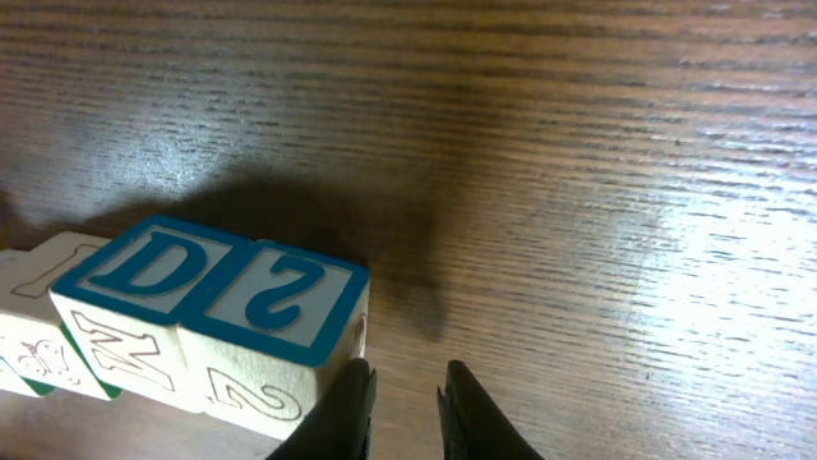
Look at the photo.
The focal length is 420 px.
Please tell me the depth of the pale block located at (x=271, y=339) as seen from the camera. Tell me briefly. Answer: The distance between the lens and the pale block located at (x=271, y=339) is 77 mm.
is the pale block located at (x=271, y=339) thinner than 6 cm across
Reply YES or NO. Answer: YES.
